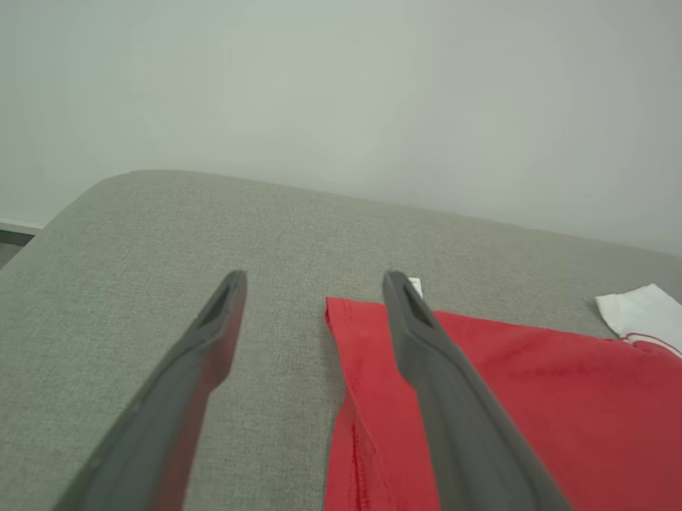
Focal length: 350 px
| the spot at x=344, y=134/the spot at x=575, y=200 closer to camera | The spot at x=344, y=134 |
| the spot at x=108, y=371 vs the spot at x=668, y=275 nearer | The spot at x=108, y=371 |
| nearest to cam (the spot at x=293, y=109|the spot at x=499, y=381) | The spot at x=499, y=381 |
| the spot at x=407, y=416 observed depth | 20.4 cm |
